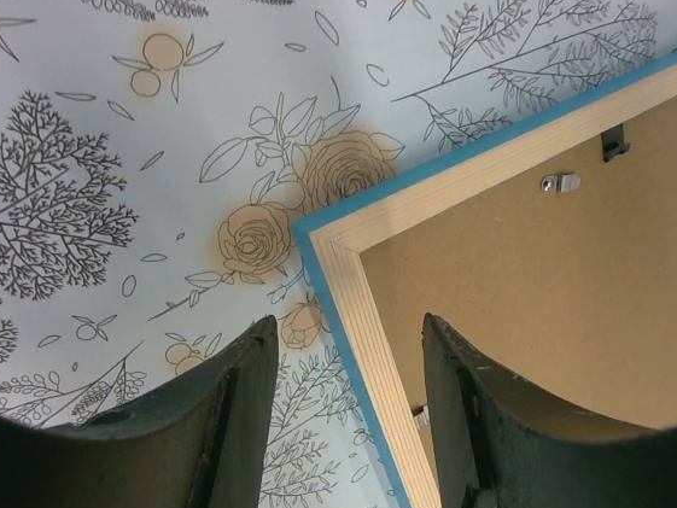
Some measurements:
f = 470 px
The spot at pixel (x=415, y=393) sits 20.6 cm from the camera.
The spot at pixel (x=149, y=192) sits 15.5 cm from the camera.
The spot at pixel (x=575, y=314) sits 23.8 cm from the camera.
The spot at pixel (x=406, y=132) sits 18.7 cm from the camera.
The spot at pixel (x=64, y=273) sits 15.0 cm from the camera.
